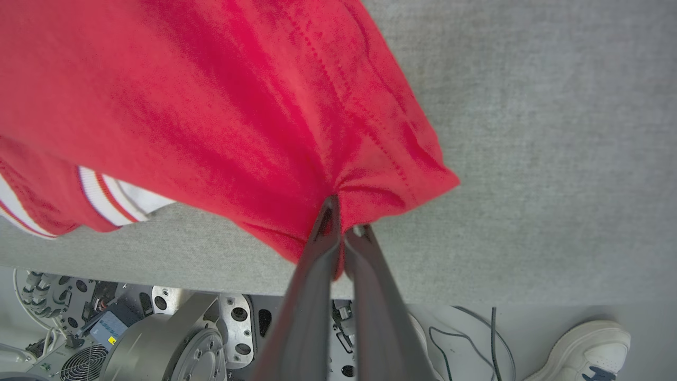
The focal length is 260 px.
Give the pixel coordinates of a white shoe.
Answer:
(587,349)

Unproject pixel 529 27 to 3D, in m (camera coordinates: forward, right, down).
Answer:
(0.091, 0.071, -0.059)

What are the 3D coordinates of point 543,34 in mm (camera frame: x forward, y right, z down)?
(91, 76, -56)

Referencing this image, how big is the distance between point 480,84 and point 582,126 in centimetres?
4.3

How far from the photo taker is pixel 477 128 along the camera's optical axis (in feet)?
0.337

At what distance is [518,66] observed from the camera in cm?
9.5

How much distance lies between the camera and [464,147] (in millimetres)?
105

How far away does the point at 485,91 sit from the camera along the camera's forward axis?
9.9cm

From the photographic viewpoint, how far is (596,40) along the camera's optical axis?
8.9 cm

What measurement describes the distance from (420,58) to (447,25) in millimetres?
15

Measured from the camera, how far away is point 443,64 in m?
0.098

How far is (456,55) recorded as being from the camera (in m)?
0.097

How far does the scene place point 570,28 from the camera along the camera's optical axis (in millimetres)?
89
